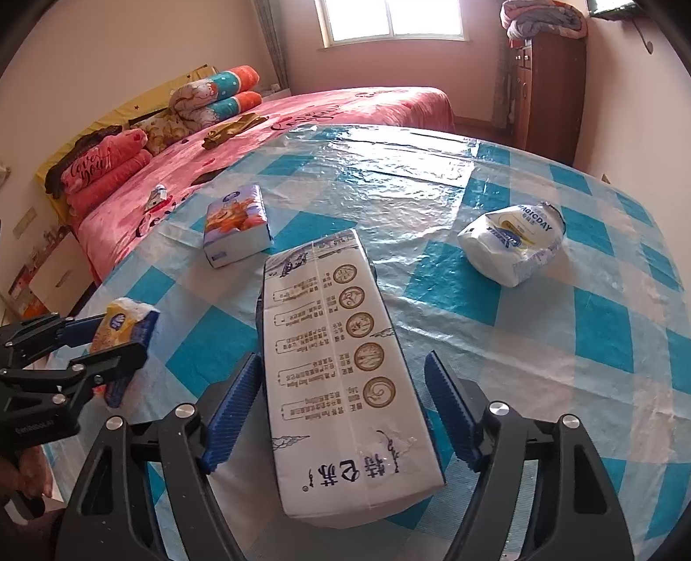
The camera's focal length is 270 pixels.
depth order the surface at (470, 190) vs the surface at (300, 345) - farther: the surface at (470, 190)
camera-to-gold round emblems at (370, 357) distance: 95 millimeters
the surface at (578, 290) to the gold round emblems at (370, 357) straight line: 158 millimeters
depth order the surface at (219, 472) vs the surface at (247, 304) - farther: the surface at (247, 304)
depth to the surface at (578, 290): 134 millimeters
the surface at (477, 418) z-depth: 68 millimeters
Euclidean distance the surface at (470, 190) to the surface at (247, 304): 212 millimeters
